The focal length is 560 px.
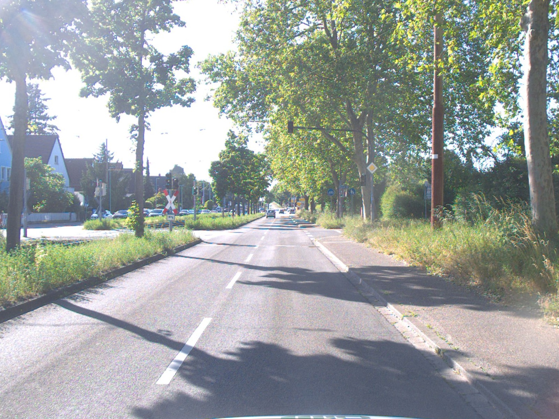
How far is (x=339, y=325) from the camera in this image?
7.36 metres

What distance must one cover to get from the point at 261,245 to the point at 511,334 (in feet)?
58.1

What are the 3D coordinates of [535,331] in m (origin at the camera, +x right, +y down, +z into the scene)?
(3.00, 1.36, 6.53)

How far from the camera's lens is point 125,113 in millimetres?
20235

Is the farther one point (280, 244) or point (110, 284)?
point (280, 244)

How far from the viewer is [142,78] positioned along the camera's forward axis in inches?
767

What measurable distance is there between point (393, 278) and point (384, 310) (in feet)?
10.5

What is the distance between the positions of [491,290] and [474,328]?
2851 mm

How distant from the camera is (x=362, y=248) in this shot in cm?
1992

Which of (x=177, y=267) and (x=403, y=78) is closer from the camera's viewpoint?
(x=177, y=267)

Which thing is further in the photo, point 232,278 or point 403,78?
point 403,78

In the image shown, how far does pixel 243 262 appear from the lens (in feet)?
53.2

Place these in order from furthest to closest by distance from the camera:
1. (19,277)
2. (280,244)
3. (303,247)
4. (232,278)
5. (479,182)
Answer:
(479,182) → (280,244) → (303,247) → (232,278) → (19,277)

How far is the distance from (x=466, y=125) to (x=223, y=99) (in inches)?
538

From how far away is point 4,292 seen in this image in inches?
333

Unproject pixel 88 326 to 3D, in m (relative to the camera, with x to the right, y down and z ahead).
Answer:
(-2.50, 1.46, 7.48)

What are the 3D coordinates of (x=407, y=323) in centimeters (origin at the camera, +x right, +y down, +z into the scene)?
(173, 147, 760)

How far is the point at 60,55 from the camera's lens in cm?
1269

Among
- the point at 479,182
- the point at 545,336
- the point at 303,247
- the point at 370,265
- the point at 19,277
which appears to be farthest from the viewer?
the point at 479,182

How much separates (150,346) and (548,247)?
6.26 meters

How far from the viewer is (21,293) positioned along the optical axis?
888cm

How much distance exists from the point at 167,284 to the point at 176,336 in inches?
183

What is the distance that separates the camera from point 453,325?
701cm
